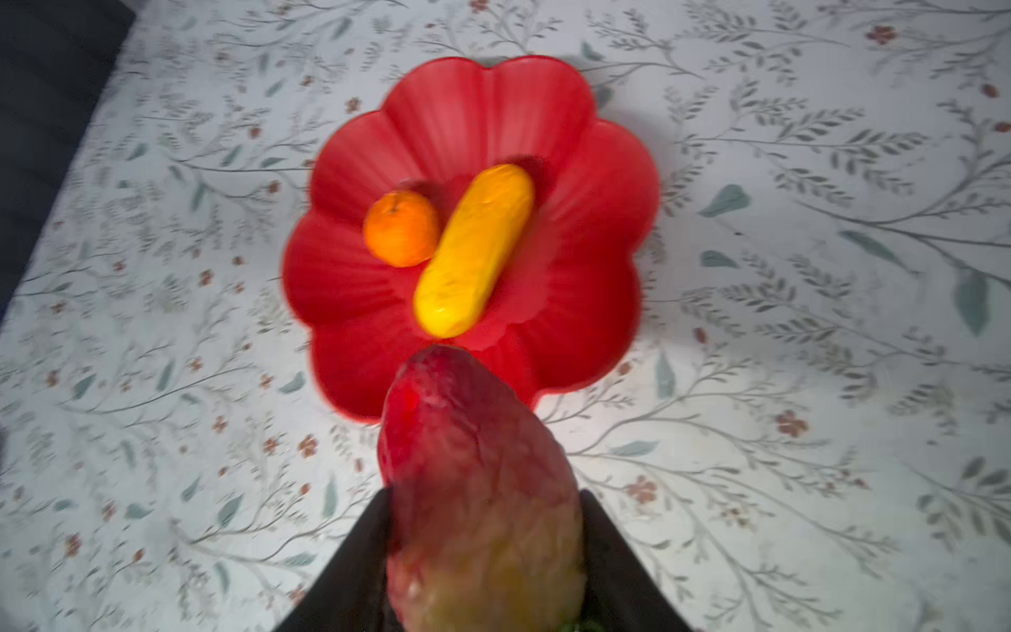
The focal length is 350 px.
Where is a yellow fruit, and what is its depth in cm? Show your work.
Location: (461, 273)
Edges: (432, 335), (514, 165)
Span in pixels = √((514 - 432)² + (335 - 165)²) = 189 px
Actual span ≈ 11.7 cm
Distance = focal length × actual span / span in pixels = 350 × 11.7 / 189 = 21.7 cm
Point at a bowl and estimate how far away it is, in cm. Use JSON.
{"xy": [465, 117], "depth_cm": 26.5}
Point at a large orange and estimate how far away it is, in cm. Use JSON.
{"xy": [402, 220], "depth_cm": 24.7}
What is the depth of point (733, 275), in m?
0.230
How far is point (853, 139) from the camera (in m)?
0.230
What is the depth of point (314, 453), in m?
0.274
